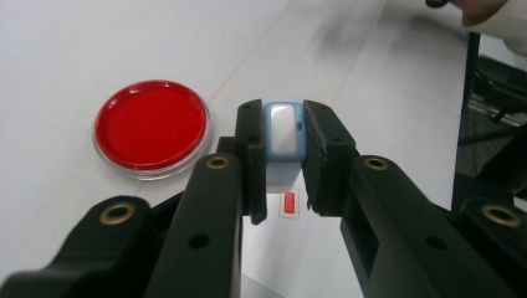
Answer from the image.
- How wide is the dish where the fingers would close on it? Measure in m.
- approx. 0.073 m
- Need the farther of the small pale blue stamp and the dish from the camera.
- the dish
